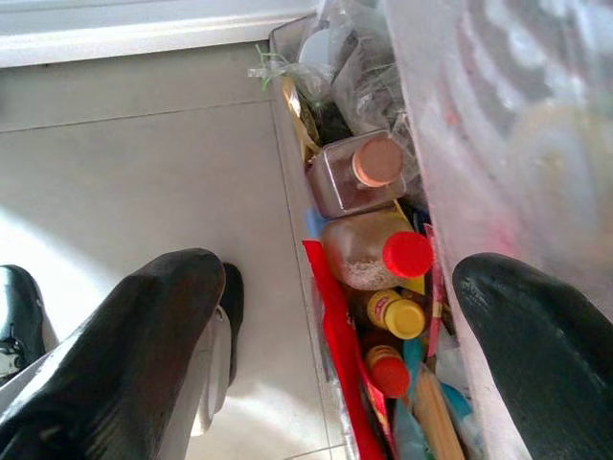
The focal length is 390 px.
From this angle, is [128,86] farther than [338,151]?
Yes

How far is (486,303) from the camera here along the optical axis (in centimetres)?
8.8

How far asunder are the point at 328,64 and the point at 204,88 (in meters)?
0.282

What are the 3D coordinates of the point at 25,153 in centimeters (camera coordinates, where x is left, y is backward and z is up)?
(43.8, -60.7, 10.8)

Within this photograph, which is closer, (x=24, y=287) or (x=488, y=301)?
(x=488, y=301)

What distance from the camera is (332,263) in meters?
0.398

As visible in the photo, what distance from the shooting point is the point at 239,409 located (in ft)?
2.058

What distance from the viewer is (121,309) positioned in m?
0.065

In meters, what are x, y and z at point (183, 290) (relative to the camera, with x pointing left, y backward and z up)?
(0.025, -0.080, -0.014)

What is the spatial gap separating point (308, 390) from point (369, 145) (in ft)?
1.557

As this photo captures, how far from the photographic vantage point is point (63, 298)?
608mm

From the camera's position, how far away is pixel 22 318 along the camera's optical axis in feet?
1.877

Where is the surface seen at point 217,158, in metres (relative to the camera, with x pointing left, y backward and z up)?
(0.145, -0.644, 0.107)

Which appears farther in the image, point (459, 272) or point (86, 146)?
point (86, 146)

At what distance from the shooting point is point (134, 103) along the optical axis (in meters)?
0.629

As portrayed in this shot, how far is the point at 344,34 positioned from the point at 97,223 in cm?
46.8

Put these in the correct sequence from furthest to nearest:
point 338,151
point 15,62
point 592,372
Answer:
1. point 15,62
2. point 338,151
3. point 592,372

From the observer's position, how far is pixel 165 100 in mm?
635

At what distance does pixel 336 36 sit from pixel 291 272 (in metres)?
0.366

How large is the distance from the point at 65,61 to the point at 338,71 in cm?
46.8

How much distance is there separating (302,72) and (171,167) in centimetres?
29.1

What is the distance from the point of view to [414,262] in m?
0.315

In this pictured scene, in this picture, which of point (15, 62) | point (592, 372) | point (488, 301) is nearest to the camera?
point (592, 372)
